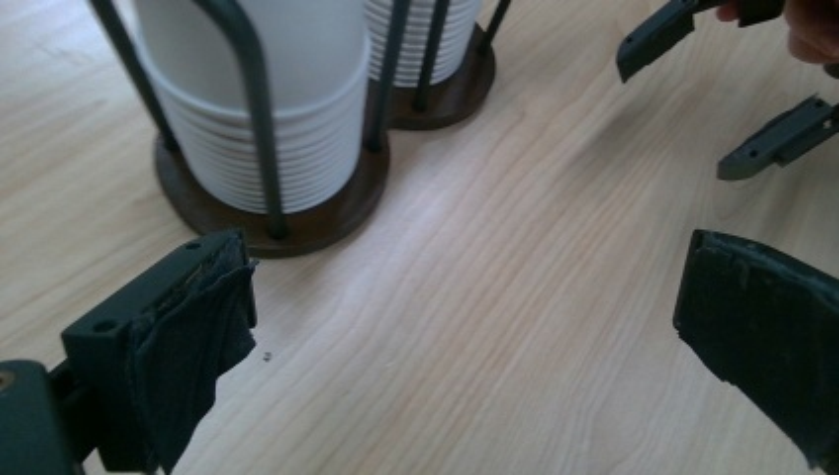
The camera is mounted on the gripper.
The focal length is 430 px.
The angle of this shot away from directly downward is 28°.
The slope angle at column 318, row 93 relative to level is 80°.
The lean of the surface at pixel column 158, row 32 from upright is 10°.
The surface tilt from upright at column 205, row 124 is 0°.
